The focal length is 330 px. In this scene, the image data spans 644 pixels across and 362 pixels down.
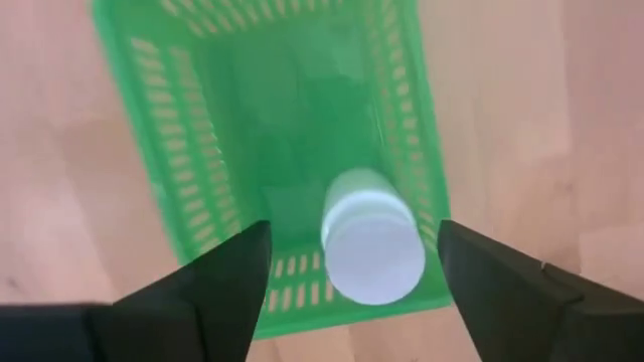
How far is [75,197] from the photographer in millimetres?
200

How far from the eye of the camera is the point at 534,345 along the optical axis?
0.06m

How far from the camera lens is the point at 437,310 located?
8.11 inches

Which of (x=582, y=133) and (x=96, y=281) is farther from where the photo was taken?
(x=96, y=281)

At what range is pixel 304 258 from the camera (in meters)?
0.19

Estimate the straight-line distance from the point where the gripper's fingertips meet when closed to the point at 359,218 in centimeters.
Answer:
0.7

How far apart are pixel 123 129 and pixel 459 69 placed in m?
0.19

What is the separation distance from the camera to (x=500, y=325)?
73mm

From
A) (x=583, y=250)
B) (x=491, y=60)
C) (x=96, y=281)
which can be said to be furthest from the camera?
(x=96, y=281)

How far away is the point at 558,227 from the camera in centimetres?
18.9

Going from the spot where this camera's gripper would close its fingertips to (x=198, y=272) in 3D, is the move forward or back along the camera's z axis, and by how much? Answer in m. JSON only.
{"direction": "back", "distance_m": 0.042}

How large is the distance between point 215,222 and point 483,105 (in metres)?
0.15

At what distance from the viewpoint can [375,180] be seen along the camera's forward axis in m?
0.15

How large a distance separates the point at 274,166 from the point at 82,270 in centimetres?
14.9

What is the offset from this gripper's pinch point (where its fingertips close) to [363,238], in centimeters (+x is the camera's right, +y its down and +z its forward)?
(0.4, 0.2, 0.4)

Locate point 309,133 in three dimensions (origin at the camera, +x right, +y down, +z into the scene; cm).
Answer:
(-0.7, -2.6, 18.3)

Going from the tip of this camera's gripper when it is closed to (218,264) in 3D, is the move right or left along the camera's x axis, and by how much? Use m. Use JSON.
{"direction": "left", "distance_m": 0.033}

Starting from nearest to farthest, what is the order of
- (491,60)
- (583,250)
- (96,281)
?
(491,60) < (583,250) < (96,281)

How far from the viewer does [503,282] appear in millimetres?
72

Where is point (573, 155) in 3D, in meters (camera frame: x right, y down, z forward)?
(0.139, -0.014, 0.179)

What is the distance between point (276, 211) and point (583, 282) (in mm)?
153

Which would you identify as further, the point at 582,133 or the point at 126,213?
the point at 126,213

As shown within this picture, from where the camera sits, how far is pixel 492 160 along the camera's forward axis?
182 millimetres

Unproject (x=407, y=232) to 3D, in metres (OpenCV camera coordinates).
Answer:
(0.029, 0.018, 0.113)

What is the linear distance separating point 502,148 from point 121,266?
24.4cm

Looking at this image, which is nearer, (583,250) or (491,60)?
(491,60)
